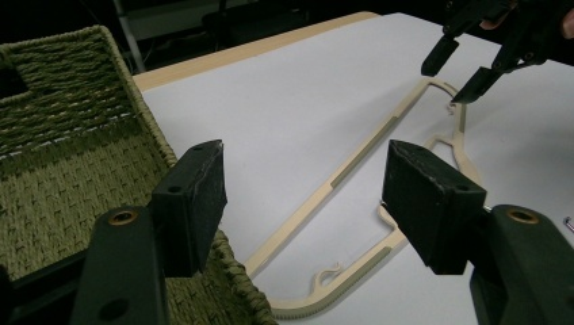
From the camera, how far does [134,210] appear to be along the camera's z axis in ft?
0.243

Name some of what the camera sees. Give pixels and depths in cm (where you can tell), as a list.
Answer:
- basket [81,68]: 32.0 cm
- hanger [352,165]

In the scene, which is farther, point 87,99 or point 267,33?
point 267,33

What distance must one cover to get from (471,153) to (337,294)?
23.7 cm

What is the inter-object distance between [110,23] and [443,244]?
6.601ft

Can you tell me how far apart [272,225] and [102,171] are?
7.77 inches

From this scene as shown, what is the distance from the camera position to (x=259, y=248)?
0.836 feet

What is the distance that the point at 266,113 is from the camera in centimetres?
40.1

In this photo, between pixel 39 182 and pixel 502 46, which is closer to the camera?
pixel 502 46

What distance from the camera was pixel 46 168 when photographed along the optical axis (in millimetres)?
320

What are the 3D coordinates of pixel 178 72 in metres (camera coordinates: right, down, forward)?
(-0.195, -0.161, 0.523)

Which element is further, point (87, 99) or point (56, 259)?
point (87, 99)

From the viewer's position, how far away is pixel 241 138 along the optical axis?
0.363 metres

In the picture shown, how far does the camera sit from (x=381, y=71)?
1.577ft

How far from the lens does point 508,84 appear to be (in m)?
0.450

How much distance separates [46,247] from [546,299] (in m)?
0.327

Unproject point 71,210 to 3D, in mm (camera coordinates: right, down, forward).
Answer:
(-208, 46, 280)

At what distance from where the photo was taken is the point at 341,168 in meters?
0.319
